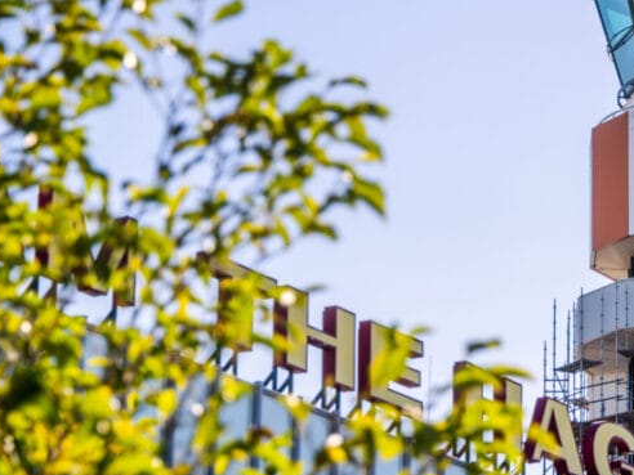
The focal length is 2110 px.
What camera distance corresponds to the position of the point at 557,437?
173 feet

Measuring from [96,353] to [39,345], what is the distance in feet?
63.6

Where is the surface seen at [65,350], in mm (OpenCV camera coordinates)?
(-1678, 756, 14209)

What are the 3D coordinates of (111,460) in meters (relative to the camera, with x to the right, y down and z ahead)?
(-1.33, 1.45, 13.81)

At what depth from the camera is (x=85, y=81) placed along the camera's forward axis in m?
15.0

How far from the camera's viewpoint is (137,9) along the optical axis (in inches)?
582

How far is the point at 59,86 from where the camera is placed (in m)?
15.0

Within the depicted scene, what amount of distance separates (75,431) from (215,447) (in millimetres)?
956

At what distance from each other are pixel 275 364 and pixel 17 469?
28804 millimetres

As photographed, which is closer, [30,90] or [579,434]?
[30,90]

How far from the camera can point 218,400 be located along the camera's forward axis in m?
14.2

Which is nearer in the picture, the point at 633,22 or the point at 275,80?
the point at 275,80

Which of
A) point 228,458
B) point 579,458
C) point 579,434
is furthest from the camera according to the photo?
point 579,434

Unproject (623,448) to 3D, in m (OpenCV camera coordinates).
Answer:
(8.05, 5.57, 55.30)

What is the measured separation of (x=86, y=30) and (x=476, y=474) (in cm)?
416

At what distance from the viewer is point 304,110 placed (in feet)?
48.5

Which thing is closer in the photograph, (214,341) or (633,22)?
(214,341)

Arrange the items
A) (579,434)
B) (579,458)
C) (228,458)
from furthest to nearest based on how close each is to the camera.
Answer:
(579,434) → (579,458) → (228,458)

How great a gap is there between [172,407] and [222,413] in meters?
22.8

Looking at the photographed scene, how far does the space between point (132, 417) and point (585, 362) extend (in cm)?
6186

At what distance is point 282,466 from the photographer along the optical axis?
14.2 m

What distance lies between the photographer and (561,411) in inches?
2098

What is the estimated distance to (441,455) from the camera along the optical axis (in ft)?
50.0
